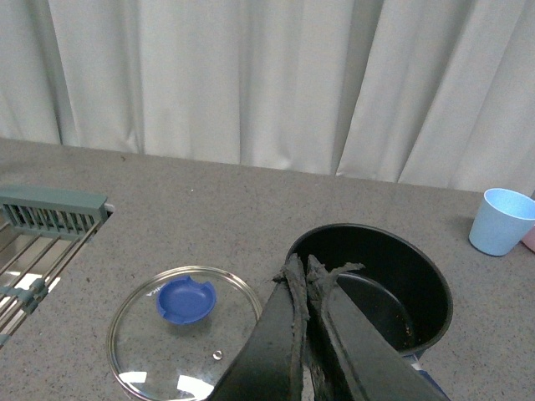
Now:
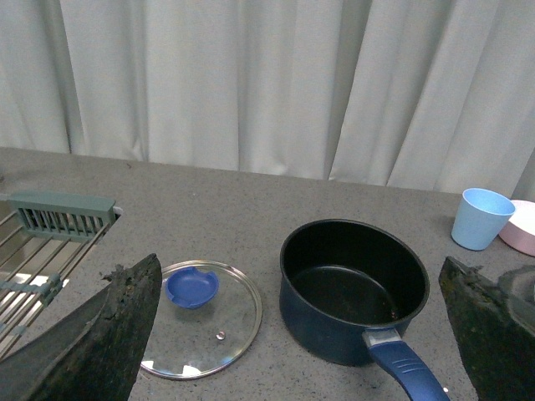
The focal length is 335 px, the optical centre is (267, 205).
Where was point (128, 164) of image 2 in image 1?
[122, 157]
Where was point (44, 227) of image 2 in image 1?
[32, 224]
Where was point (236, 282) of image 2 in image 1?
[236, 291]
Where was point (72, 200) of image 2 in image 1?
[61, 197]
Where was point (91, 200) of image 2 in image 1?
[81, 196]
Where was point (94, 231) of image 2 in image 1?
[84, 229]
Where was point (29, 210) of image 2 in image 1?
[15, 207]
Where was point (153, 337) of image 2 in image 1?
[143, 355]
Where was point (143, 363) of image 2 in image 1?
[129, 385]
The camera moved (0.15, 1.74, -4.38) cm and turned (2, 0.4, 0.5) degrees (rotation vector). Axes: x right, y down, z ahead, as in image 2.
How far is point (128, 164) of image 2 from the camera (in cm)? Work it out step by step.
Match in image 1: (122, 157)
Lens distortion: small
Corrected for the turn = (122, 157) rotated by (-2, -0.4, -0.5) degrees = (119, 170)
Disparity in x = 119 - 128 = -9 px, too small to triangulate
Depth ≈ 73.2 cm
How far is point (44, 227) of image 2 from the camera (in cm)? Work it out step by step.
Match in image 1: (32, 224)
Lens distortion: small
Corrected for the turn = (32, 224) rotated by (-2, -0.4, -0.5) degrees = (28, 238)
Disparity in x = 28 - 44 = -16 px
Pixels from centre = 28 - 267 = -239 px
Depth = (focal length · move right - pixels from centre · move ahead) / disparity = (335 · 0.15 - (-239) · (-4.38)) / (-16) = (50.25 - 1046.82) / (-16) = -996.57 / (-16) = 62.3 cm
